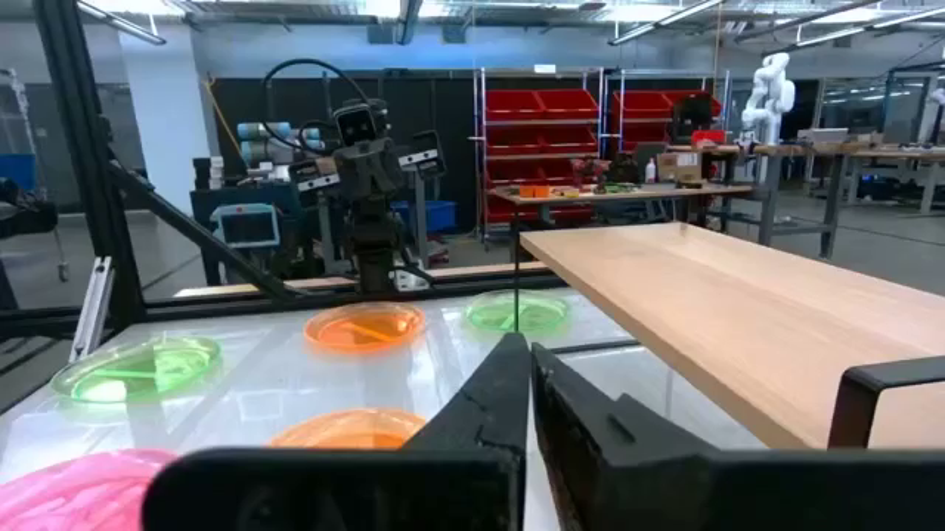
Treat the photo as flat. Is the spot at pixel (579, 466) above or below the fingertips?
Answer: below
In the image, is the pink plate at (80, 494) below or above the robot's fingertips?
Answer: below
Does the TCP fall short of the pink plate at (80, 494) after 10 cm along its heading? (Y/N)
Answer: Y
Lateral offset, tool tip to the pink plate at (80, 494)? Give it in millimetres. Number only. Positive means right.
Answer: -304
